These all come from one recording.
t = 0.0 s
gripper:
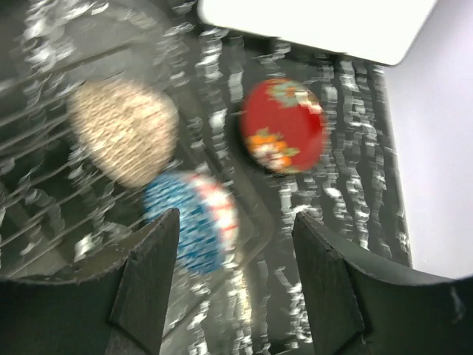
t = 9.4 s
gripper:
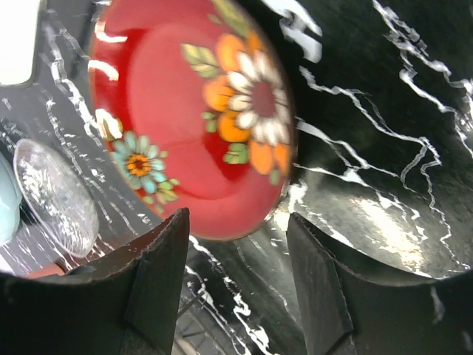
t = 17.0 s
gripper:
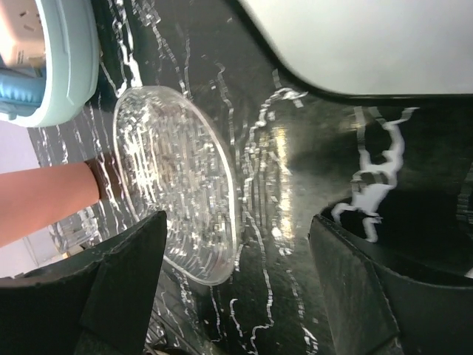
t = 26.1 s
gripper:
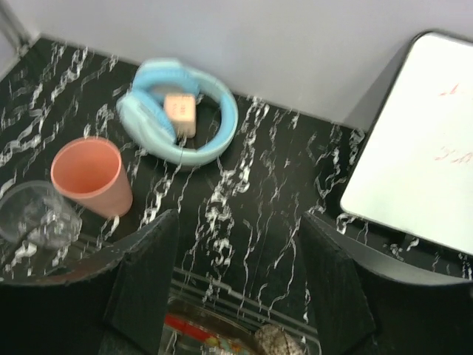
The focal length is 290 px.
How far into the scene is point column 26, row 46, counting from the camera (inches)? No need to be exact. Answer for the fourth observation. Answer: Approx. 24 inches.
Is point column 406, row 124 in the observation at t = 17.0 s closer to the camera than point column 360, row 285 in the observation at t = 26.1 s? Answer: Nope.
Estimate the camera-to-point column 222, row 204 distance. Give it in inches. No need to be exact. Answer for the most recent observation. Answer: Approx. 20 inches.
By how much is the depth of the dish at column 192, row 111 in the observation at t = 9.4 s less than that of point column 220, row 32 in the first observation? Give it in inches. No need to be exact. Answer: 11 inches.
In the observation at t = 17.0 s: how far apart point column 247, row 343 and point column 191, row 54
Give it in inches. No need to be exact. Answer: Approx. 9 inches.
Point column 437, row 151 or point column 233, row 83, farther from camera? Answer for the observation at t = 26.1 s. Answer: Point column 233, row 83.
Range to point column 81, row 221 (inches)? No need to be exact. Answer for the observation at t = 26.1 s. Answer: Approx. 19 inches.
